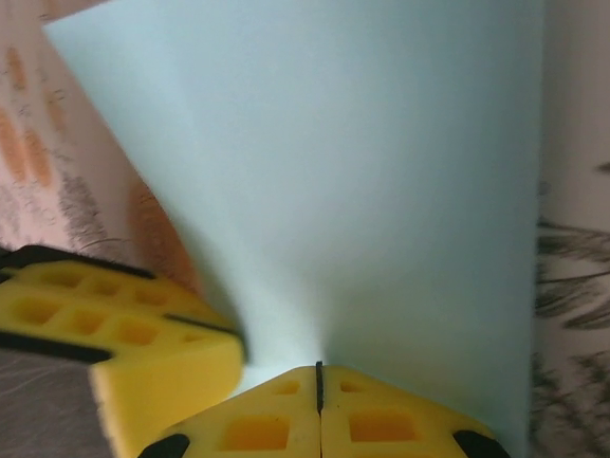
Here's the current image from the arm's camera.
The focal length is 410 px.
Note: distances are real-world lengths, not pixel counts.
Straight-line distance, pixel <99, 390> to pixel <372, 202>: 0.070 meters.
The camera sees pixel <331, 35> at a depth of 0.067 meters.
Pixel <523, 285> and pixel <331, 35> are 0.050 meters apart.
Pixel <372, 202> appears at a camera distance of 0.072 meters.
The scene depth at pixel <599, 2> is 0.047 meters.
